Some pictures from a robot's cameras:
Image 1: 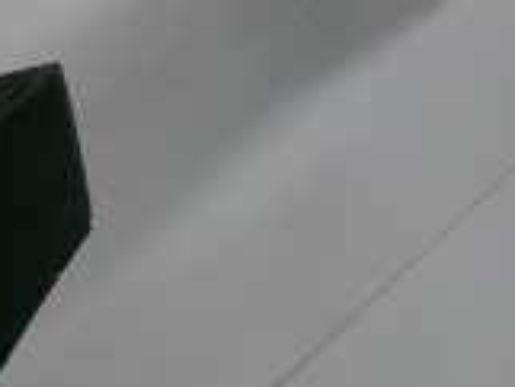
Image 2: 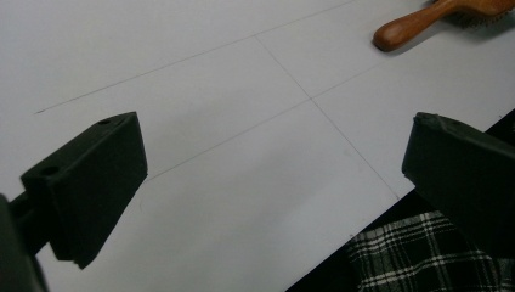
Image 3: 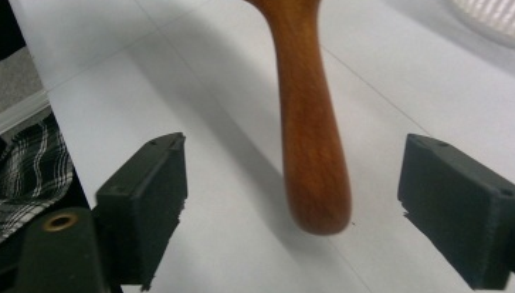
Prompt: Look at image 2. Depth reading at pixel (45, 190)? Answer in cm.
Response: 5.3

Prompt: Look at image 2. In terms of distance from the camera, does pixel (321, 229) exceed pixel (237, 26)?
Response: no

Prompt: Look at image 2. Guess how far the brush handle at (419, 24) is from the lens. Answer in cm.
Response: 26.9

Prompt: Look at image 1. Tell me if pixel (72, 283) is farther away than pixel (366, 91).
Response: no

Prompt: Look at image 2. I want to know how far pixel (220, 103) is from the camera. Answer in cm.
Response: 21.7

